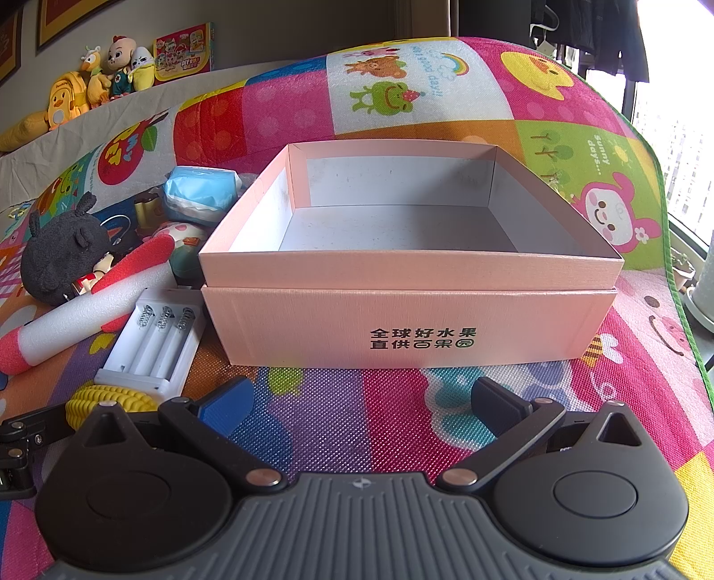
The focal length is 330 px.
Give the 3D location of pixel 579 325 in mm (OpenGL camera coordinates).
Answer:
(112, -13, -145)

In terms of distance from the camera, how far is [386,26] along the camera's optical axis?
32.31 inches

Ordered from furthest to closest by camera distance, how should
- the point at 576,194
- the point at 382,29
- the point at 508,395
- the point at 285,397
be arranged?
the point at 382,29 → the point at 576,194 → the point at 285,397 → the point at 508,395

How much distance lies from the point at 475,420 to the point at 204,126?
404 mm

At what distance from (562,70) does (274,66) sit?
2.620 feet

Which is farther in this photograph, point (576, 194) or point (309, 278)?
point (576, 194)

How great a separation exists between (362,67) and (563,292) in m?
0.34

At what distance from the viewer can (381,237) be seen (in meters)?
0.27

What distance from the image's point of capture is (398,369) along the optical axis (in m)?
0.17

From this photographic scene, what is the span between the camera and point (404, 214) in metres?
0.30

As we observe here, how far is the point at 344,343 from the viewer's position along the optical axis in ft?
0.50

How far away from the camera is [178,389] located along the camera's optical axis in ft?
0.47

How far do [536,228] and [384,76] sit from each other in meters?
0.25

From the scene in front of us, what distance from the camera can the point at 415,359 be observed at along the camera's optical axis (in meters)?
0.16

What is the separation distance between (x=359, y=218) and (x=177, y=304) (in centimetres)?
17.5

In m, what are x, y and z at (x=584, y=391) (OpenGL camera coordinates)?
(0.122, -0.050, -0.147)

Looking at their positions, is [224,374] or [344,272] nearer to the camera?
[344,272]

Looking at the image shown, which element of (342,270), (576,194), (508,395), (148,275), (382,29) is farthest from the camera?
(382,29)

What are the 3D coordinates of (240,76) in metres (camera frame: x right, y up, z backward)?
(-0.365, 0.680, -0.793)

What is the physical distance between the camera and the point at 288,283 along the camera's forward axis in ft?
0.43

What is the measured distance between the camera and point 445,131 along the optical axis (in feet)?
1.03

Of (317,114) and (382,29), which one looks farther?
(382,29)

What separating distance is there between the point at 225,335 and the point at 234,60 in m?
1.21
